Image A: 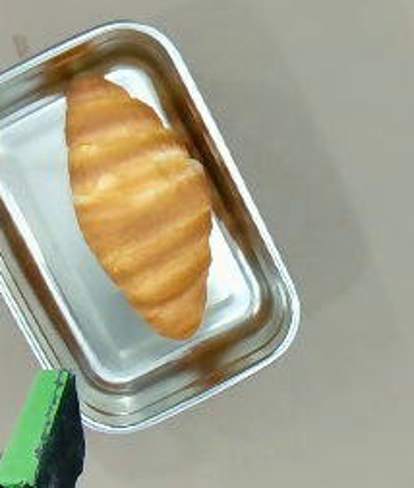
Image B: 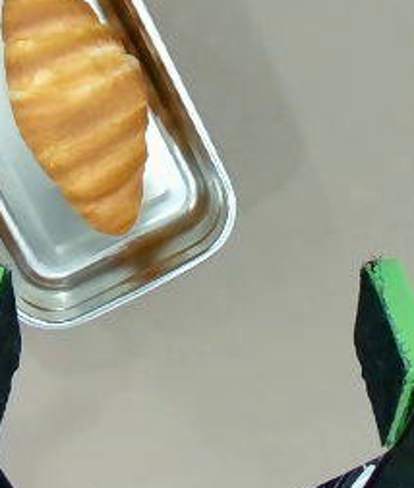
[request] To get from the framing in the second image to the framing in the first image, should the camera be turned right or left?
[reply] left
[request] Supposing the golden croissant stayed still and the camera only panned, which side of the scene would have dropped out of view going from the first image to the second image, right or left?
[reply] left
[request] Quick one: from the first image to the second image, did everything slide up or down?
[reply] up
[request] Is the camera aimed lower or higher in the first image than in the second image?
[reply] higher
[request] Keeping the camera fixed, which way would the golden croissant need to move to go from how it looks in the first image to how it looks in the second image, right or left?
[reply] left
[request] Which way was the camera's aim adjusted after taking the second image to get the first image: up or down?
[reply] up
